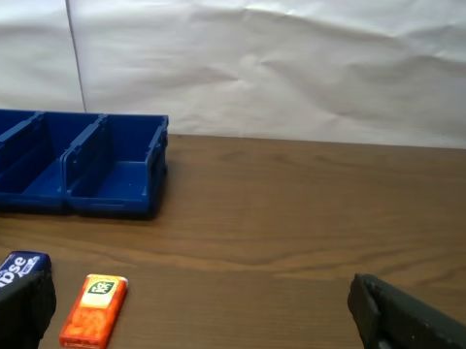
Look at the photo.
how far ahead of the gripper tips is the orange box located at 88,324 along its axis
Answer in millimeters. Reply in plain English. In the gripper's forward direction, the gap from the tips to the orange box located at 88,324 measures 91 mm.
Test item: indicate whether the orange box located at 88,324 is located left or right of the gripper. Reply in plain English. With the gripper as reference, the orange box located at 88,324 sits to the left.
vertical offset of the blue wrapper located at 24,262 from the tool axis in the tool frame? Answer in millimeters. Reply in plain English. For the arm to point straight at the blue wrapper located at 24,262, its up/down shift in gripper coordinates is 134 mm down.
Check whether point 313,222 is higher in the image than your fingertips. Yes.
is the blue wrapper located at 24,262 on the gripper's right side No
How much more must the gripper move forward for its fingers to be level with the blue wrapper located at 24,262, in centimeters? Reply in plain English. Only counting the approach direction, the blue wrapper located at 24,262 is forward of the fingertip plane by 14.4 cm.
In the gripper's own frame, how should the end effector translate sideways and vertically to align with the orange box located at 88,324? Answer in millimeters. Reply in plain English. The in-plane displacement from the gripper axis to the orange box located at 88,324 amounts to 95 mm left and 148 mm down.
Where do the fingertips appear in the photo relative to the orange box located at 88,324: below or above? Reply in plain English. In the photo, the fingertips are above the orange box located at 88,324.
